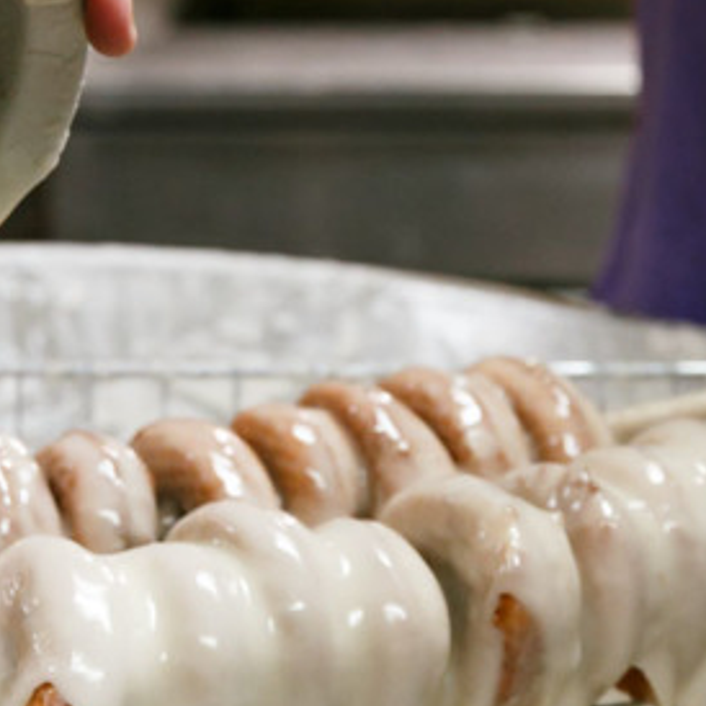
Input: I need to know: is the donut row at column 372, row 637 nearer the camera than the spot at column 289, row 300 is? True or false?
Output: True.
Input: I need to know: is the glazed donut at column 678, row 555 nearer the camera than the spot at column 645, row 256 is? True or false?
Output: True.
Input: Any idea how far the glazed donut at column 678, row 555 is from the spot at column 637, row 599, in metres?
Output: 0.021
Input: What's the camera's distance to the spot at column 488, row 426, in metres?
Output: 1.158
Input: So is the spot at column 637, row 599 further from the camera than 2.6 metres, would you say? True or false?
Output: False.
